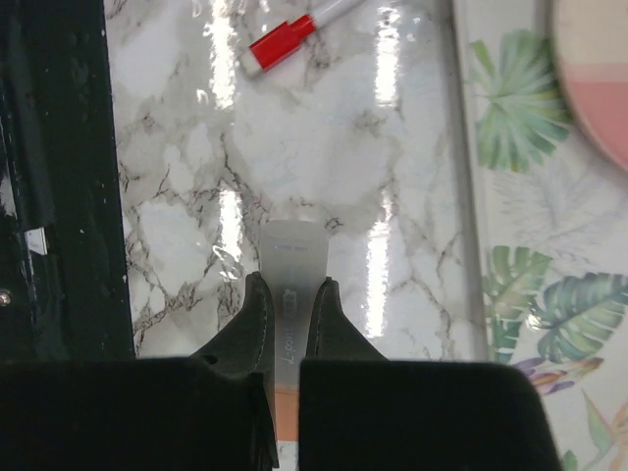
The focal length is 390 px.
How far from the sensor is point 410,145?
0.697ft

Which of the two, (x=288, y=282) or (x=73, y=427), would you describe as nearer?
(x=73, y=427)

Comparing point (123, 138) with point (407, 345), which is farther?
point (407, 345)

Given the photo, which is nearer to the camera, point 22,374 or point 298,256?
point 22,374

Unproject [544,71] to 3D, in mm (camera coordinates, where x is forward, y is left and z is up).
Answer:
(196, -117, 86)

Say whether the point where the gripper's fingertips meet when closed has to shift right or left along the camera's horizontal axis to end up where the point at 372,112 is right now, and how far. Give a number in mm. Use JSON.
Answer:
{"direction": "right", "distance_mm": 36}

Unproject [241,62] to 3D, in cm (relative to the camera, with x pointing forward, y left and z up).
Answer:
(20.3, 4.0, 9.3)

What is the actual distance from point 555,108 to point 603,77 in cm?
2.3

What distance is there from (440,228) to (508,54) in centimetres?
9.7

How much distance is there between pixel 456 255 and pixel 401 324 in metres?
0.05

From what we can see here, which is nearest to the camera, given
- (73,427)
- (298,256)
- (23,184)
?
(73,427)

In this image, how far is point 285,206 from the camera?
0.728 feet

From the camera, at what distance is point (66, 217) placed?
0.738ft

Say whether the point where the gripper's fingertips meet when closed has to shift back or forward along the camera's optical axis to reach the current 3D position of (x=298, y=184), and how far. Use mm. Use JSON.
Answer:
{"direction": "forward", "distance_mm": 70}

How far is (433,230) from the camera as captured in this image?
22.4 cm

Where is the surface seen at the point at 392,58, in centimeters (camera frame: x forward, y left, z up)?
(20.2, -4.0, 9.4)

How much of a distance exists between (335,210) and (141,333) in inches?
5.70

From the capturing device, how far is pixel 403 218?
0.730 ft

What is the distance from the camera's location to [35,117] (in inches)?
8.30

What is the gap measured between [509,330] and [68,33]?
299 millimetres

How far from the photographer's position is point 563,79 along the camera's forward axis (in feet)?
0.61

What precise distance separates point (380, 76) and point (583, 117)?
0.336ft

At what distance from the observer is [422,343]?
0.24 metres

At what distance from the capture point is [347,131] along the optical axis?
0.21 meters

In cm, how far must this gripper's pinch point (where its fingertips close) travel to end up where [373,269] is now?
9.1

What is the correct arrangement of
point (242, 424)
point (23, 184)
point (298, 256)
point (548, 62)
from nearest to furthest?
1. point (242, 424)
2. point (298, 256)
3. point (548, 62)
4. point (23, 184)

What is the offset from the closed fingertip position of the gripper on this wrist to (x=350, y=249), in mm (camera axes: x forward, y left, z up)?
(79, -26, 12)
